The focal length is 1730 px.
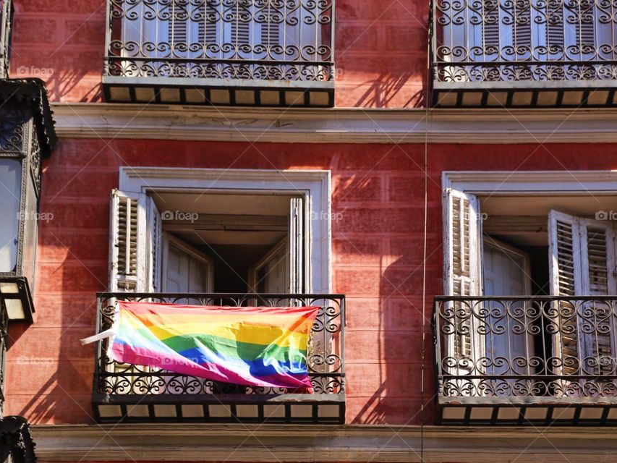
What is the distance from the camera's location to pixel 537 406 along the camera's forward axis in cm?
1786

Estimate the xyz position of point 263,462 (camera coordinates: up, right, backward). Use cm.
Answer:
(-239, -46, -1791)

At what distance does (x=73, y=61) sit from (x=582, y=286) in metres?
6.35

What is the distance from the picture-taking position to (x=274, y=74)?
19.7m

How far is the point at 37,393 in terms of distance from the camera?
60.0 ft

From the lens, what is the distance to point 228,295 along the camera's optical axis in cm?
1830

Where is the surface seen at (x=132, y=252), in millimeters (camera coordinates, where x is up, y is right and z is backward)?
(-226, -1932, -18940)

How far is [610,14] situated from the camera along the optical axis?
792 inches

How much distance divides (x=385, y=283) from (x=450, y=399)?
5.44 ft

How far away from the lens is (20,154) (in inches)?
725

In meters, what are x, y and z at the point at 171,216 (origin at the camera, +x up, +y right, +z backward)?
(0.17, -1.57, -19.81)

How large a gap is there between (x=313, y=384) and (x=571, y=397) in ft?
8.80

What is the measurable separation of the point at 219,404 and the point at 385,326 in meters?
2.11

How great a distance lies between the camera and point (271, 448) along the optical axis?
707 inches

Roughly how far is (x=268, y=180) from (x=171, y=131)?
1250 mm

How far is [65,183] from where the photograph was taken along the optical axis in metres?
19.3

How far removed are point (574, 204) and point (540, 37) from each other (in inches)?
83.0

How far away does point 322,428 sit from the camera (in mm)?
18078
